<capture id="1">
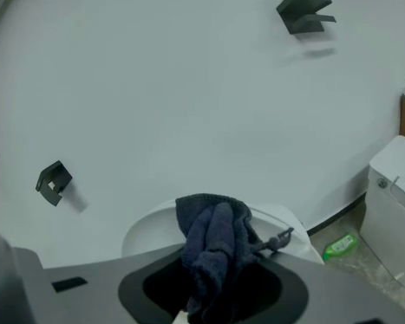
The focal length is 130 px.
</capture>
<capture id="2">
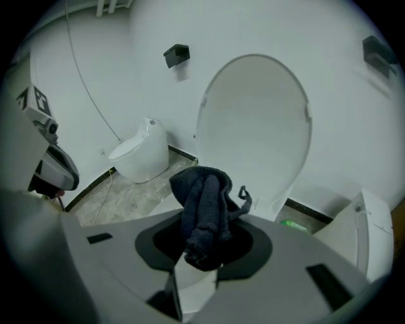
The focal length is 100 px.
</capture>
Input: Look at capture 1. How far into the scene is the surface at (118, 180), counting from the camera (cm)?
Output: 44.9
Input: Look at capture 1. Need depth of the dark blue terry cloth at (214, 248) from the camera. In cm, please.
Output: 7.3
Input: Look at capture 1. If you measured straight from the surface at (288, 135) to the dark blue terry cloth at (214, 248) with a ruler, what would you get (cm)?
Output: 44.8
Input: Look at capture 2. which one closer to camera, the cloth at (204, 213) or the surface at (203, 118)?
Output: cloth at (204, 213)
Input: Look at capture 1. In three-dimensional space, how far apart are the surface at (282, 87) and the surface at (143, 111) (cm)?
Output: 41.9
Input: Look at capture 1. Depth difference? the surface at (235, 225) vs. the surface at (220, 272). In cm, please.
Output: 2.8
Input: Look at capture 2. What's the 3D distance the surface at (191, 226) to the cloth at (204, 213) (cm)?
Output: 1.7
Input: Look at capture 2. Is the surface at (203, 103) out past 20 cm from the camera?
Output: Yes.
